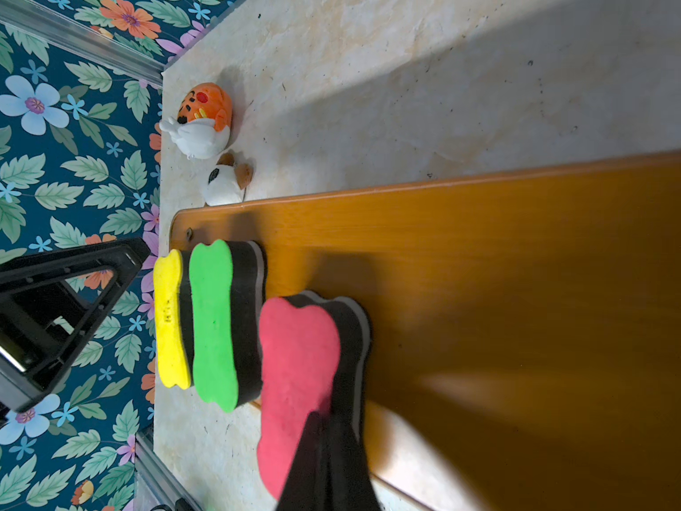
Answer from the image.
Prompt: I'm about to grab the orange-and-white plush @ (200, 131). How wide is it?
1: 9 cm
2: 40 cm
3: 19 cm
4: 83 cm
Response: 1: 9 cm

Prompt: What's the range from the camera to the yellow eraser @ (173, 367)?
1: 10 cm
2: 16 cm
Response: 2: 16 cm

